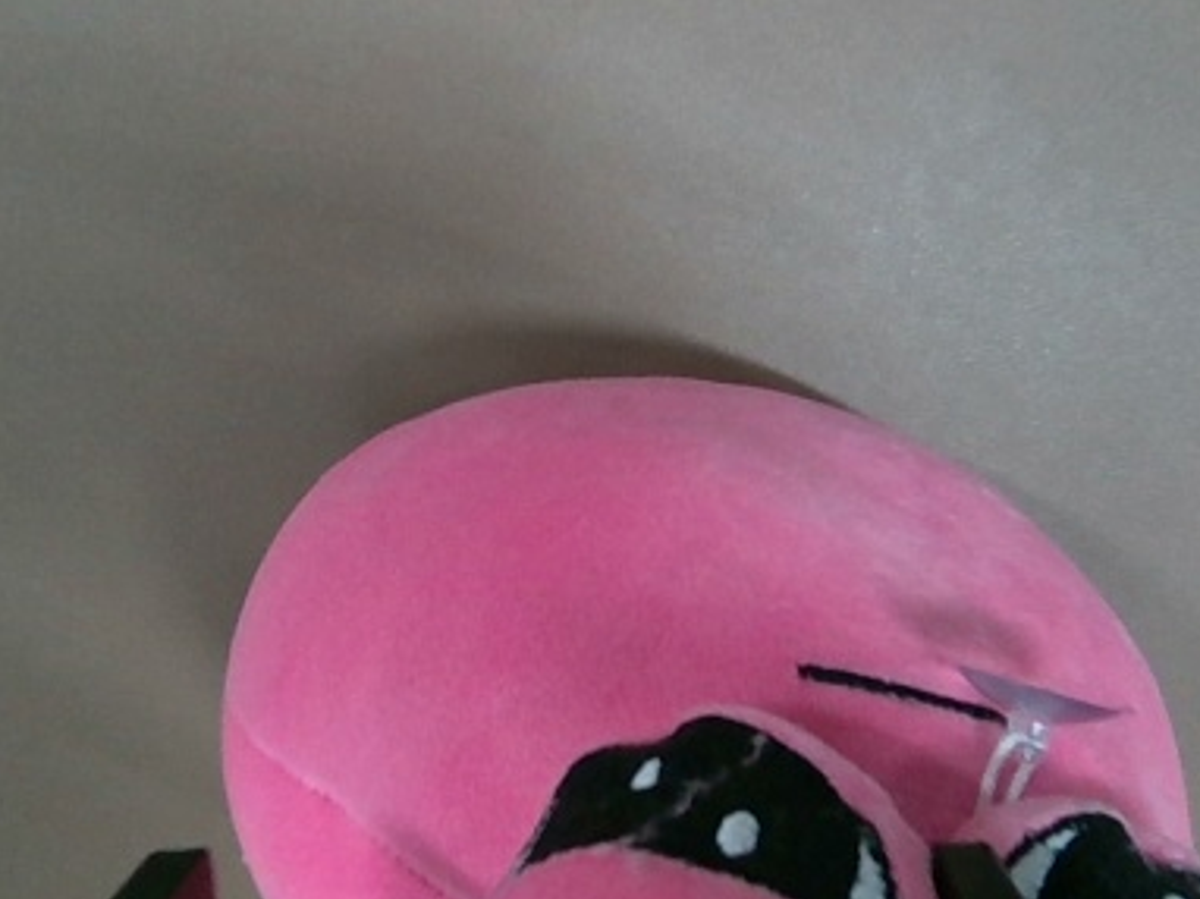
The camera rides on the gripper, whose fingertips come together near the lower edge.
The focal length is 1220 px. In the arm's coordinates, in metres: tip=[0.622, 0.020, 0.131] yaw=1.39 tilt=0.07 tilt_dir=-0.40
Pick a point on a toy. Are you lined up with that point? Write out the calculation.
Toy: at (629, 680)
Spot straight below the gripper: (574, 868)
Offset right in the picture ≈ 0.005 m
Offset up in the picture ≈ 0.009 m
Picture right, in the arm's axes = (cos(yaw), sin(yaw)) = (cos(1.39), sin(1.39)) = (0.180, 0.984)
Picture up, in the arm's axes = (-sin(yaw), cos(yaw)) = (-0.984, 0.180)
Move = offset right × picture right + offset up × picture up = 0.005 × (0.180, 0.984) + 0.009 × (-0.984, 0.180) = (-0.008, 0.007) m
Goal = tip + move = (0.622, 0.020) + (-0.008, 0.007) = (0.614, 0.027) m
Distance to move = √((-0.008)² + 0.007²) = 0.011 m
Lined up (within 0.02 m)? 0.011 < 0.02, so yes
